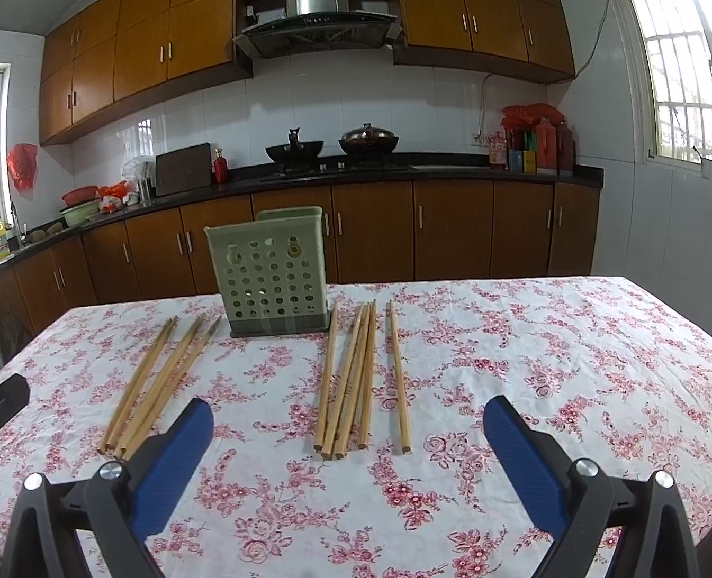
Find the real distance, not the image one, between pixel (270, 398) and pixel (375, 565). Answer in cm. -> 18.0 centimetres
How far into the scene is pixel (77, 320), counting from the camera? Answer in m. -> 0.461 metres
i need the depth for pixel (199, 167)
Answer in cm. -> 180.2 centimetres
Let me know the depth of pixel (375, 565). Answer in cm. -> 13.5 centimetres
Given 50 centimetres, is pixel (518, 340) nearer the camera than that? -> Yes
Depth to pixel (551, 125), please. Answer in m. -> 1.488 metres
